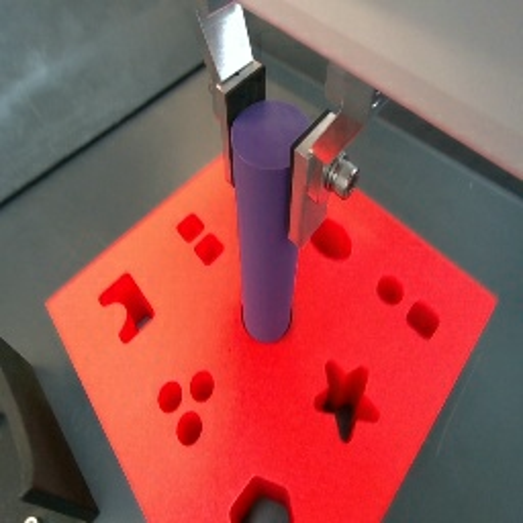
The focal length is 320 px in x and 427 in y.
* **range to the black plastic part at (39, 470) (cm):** 17.5
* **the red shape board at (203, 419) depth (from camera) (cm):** 19.1
